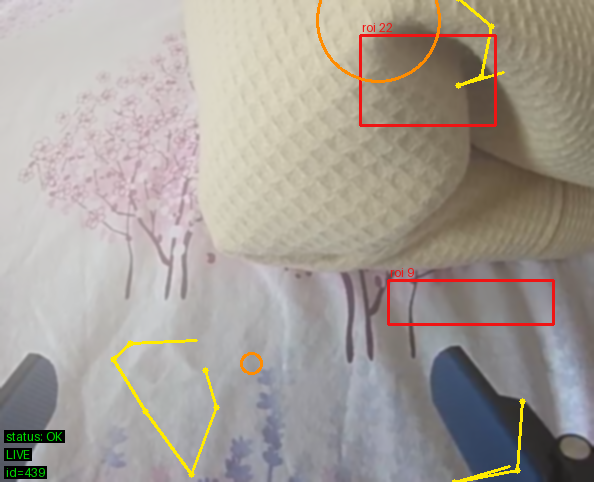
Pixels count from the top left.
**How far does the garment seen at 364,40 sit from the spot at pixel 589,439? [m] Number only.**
0.190

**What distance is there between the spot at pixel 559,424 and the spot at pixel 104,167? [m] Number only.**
0.240

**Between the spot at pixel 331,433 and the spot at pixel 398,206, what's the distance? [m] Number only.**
0.087

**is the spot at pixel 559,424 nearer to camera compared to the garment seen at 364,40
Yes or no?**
No

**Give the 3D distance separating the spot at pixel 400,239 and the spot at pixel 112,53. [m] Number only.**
0.215

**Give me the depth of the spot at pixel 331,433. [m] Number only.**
0.153

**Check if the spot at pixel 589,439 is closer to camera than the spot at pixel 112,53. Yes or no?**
Yes

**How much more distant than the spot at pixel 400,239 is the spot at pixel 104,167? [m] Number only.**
0.066

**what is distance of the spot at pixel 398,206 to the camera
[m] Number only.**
0.119

